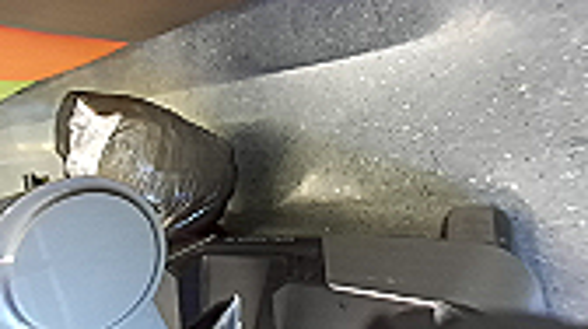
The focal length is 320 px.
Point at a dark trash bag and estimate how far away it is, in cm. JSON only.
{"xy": [162, 155], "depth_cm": 48.6}
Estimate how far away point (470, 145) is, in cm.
46.1
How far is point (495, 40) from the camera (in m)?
0.430
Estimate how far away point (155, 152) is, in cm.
48.1
